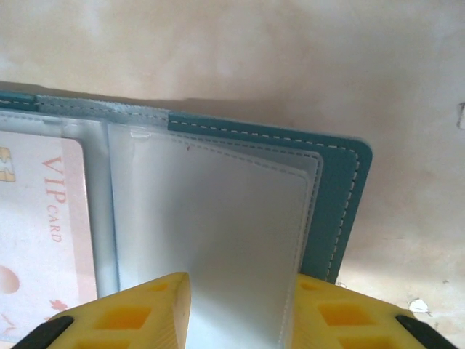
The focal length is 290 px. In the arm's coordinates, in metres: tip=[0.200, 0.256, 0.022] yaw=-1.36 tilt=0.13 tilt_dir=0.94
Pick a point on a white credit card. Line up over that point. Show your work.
White credit card: pixel (47, 274)
Spot straight below the gripper: (234, 281)
Offset right in the picture ≈ -0.067 m
Offset up in the picture ≈ -0.001 m
Picture right, in the arm's axes = (cos(yaw), sin(yaw)) = (cos(-1.36), sin(-1.36)) = (0.209, -0.978)
Picture up, in the arm's axes = (-sin(yaw), cos(yaw)) = (0.978, 0.209)
Move = offset right × picture right + offset up × picture up = -0.067 × (0.209, -0.978) + (-0.001) × (0.978, 0.209) = (-0.015, 0.065) m
Goal = tip + move = (0.200, 0.256) + (-0.015, 0.065) = (0.185, 0.321) m
Length of the move = √((-0.015)² + 0.065²) = 0.067 m
Lined up already (within 0.02 m)? 0.067 ≥ 0.02, so no
